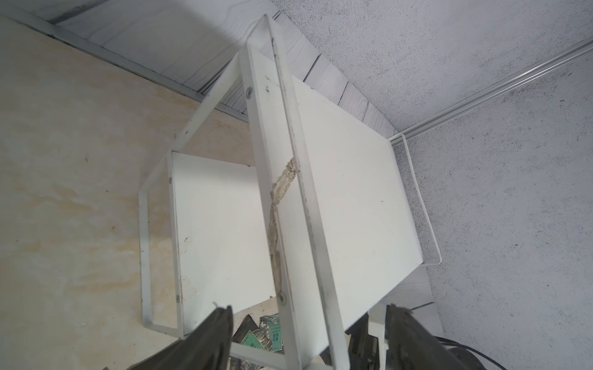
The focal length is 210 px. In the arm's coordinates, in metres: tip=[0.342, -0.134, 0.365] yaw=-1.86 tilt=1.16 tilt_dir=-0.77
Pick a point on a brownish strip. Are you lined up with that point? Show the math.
Brownish strip: pixel (284, 182)
Where the gripper would land if lowered vertically: (131, 312)
Offset right in the image ≈ 0.000 m
Offset up in the image ≈ 0.071 m
Image right, in the arm's axes = (cos(yaw), sin(yaw)) = (cos(-1.86), sin(-1.86)) = (-0.285, -0.958)
Image up, in the arm's axes = (-sin(yaw), cos(yaw)) = (0.958, -0.285)
Move = offset right × image right + offset up × image up = 0.000 × (-0.285, -0.958) + 0.071 × (0.958, -0.285) = (0.068, -0.020) m
New position = tip + move = (0.342, -0.134) + (0.068, -0.020) = (0.410, -0.154) m
Distance to move = √(0.068² + (-0.020)²) = 0.071 m
Lined up (within 0.02 m)? 0.071 ≥ 0.02, so no
